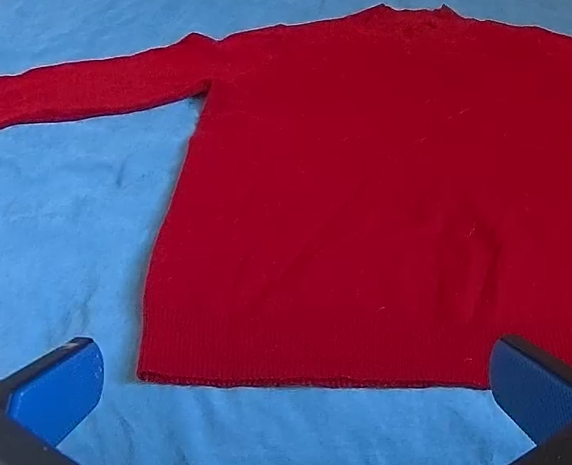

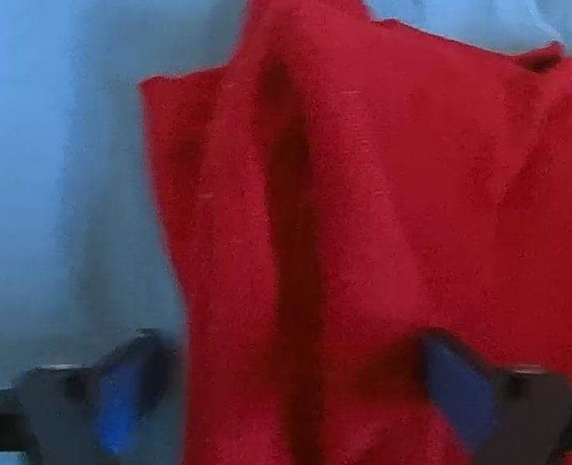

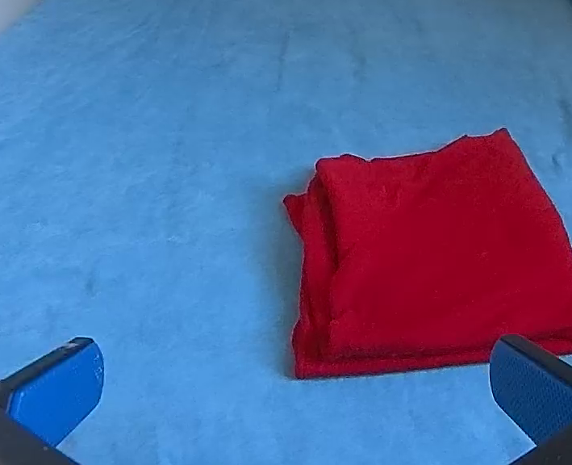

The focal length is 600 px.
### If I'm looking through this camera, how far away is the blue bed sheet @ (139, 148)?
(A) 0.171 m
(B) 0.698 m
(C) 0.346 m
(B) 0.698 m

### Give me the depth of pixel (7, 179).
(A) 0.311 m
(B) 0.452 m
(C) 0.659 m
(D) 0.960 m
(C) 0.659 m

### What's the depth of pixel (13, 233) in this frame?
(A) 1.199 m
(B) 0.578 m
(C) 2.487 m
(B) 0.578 m

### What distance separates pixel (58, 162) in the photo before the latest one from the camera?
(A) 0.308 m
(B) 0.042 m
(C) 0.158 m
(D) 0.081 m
(C) 0.158 m

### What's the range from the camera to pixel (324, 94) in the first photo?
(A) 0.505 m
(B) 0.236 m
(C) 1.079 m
(A) 0.505 m

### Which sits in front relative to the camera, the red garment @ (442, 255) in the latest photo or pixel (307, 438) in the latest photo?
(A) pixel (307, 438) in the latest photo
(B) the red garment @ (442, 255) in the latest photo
(A) pixel (307, 438) in the latest photo

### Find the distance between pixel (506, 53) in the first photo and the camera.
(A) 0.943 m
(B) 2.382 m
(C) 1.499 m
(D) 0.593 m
(D) 0.593 m

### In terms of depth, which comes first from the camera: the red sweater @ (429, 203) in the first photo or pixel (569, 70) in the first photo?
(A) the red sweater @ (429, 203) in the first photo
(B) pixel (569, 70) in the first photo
(A) the red sweater @ (429, 203) in the first photo

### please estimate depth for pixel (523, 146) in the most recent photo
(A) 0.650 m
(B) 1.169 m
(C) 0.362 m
(A) 0.650 m

